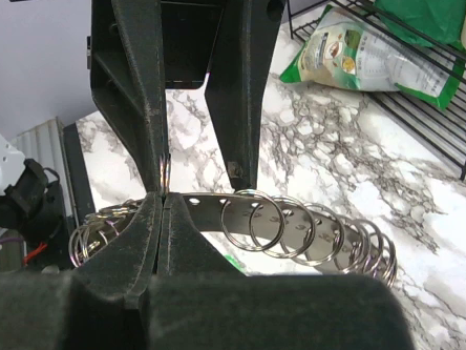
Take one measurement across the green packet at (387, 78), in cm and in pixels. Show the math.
Real size ≈ 23.4 cm
Endpoints: (306, 42), (448, 105)
Apparent size = √((448 - 306)² + (105 - 42)²) = 155 px
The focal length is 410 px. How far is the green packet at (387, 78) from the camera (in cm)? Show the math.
Distance = focal length · real size / apparent size = 410 · 23.4 / 155 = 61.9 cm
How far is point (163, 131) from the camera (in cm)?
15.9
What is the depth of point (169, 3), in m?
0.186
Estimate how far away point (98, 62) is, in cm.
19.4
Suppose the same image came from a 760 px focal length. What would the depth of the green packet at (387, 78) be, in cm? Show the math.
Distance = focal length · real size / apparent size = 760 · 23.4 / 155 = 114.7 cm
